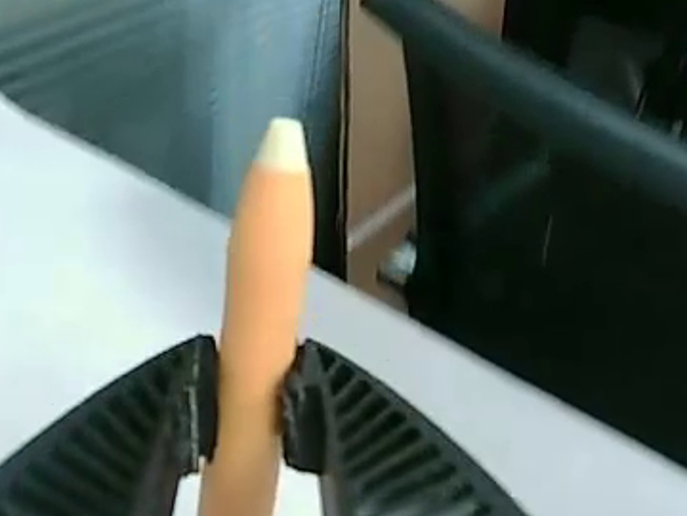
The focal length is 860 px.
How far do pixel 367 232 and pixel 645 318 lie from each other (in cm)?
82.7

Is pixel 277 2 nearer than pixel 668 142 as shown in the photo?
No

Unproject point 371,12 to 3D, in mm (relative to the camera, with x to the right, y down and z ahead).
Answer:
(15, -135, 470)

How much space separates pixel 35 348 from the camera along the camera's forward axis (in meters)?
0.50

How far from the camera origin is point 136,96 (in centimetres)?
97.1

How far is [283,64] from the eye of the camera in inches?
46.34

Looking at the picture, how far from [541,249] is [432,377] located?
112 mm

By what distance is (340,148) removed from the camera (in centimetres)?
124.2

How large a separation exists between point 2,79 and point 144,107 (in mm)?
203

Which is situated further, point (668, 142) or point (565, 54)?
point (565, 54)

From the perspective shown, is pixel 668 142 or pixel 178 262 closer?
pixel 668 142

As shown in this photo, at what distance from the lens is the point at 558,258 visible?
1.807 ft

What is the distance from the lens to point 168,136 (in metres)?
1.05

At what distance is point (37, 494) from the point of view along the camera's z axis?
9.4 cm

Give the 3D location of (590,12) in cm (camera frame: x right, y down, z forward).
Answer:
(45.1, -44.9, 159.5)

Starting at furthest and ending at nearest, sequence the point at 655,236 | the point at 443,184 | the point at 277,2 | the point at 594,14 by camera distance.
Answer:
the point at 594,14, the point at 277,2, the point at 443,184, the point at 655,236

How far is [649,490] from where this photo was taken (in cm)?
47.5

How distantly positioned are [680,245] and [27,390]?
361 millimetres

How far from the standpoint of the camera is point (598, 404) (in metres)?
0.61

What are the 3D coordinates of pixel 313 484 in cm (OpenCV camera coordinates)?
(-1.6, 11.7, 45.0)

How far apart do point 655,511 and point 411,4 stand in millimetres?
294

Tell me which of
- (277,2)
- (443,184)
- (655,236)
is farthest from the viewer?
(277,2)
